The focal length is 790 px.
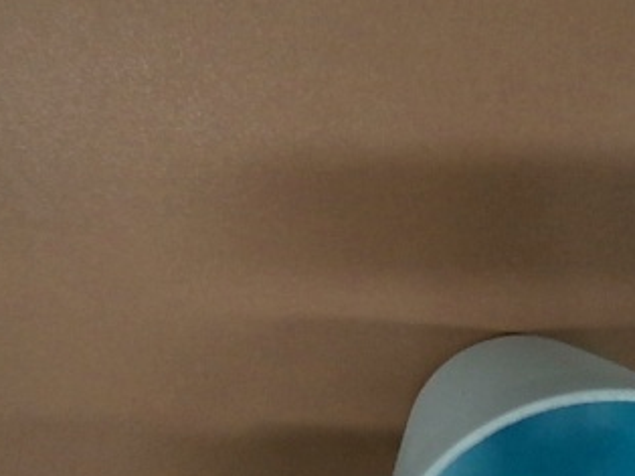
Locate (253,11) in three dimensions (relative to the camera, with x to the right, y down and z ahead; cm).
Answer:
(-1.5, -5.5, 19.4)

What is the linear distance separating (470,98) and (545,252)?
43 mm

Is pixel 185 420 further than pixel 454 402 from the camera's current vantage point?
Yes

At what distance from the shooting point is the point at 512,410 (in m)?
0.12

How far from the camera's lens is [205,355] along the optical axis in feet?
0.67

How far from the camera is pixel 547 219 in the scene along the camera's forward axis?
0.19m

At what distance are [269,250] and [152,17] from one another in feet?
0.21

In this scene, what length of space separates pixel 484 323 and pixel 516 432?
0.100 feet

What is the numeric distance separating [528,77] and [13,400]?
0.15 meters

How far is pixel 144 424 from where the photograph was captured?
0.674 feet

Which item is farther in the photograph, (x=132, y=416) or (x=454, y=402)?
(x=132, y=416)

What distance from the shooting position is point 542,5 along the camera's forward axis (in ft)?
0.62

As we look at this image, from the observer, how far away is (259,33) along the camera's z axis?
19.4cm

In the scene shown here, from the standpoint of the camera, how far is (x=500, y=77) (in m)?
0.19

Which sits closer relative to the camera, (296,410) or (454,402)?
(454,402)

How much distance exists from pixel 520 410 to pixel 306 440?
3.68 inches

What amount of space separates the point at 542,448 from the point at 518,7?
0.365 ft

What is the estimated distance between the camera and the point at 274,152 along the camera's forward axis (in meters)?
0.20

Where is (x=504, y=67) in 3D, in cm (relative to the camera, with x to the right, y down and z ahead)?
(4.6, -4.2, 19.1)

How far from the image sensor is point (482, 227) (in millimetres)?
195

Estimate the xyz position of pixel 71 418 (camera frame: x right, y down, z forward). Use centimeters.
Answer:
(-6.2, 4.6, 20.7)
